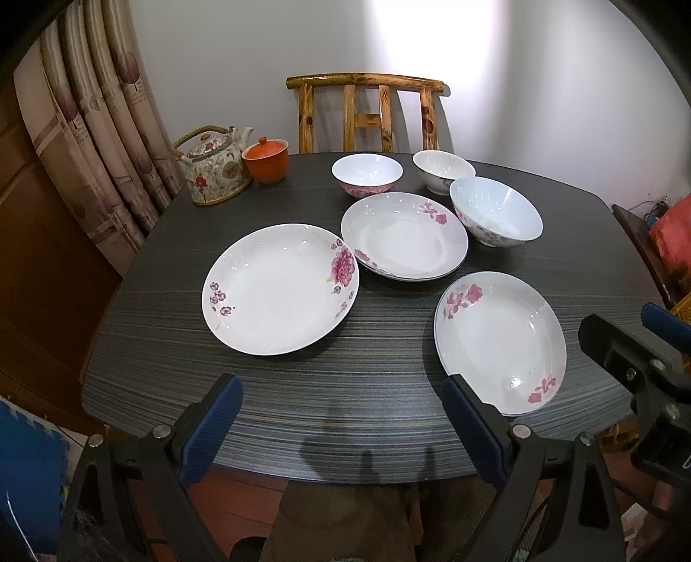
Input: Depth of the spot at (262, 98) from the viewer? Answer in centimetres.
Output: 57.9 cm, roughly.
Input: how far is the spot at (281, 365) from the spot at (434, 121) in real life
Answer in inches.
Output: Straight line: 25.7 in.
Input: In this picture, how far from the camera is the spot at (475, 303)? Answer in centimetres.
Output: Its depth is about 28.4 cm.
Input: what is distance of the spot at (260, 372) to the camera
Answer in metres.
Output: 0.261 m, roughly.
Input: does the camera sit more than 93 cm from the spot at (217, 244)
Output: Nope
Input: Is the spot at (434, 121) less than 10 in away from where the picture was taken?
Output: Nope
